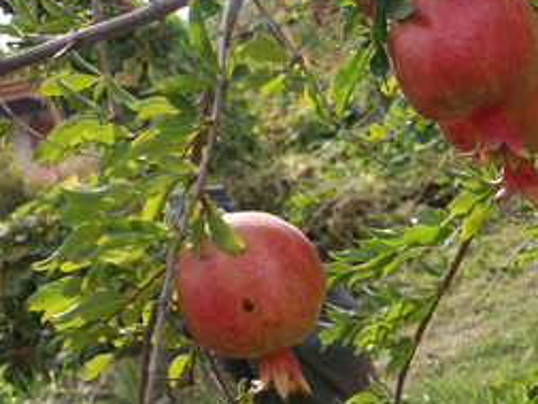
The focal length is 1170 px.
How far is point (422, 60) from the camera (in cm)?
61.6
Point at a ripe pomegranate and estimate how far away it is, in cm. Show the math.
Position in the image: (254, 296)
Endpoints: (232, 213), (283, 398)
Span in the image = √((283 − 232)² + (398 − 213)²) = 192 px
Actual span ≈ 10.3 cm
Distance from the camera = focal length × actual span / span in the image = 1170 × 10.3 / 192 = 62.8 cm
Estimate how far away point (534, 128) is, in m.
0.66
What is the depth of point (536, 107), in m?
0.66
